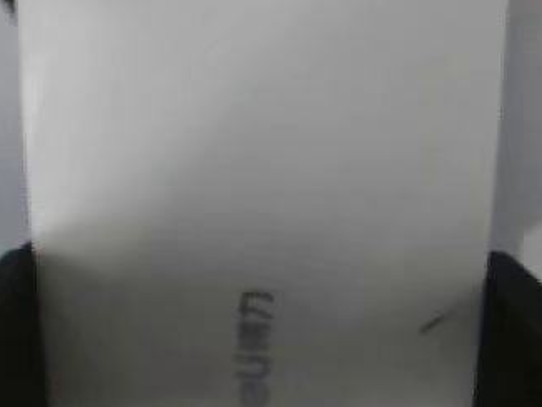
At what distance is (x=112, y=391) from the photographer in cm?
11.6

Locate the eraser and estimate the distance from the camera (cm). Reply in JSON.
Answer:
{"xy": [260, 143], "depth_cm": 10.5}

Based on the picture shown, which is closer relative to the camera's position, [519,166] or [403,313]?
[403,313]

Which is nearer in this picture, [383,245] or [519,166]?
[383,245]

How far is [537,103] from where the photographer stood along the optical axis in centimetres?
13.0

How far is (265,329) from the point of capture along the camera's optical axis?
0.11 meters

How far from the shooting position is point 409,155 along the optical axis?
0.10m

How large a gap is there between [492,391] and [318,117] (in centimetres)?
4.0

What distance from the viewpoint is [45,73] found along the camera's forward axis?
4.11 inches

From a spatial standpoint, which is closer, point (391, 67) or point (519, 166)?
point (391, 67)

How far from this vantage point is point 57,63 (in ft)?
0.34

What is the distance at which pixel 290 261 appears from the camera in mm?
109

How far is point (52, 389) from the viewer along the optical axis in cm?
11.5

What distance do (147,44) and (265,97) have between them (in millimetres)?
16

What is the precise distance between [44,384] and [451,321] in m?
0.06

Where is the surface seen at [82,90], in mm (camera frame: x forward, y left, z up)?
(104, 24, 15)

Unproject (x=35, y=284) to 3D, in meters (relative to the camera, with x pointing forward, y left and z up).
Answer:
(0.109, 0.031, -0.011)

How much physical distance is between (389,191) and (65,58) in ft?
0.15
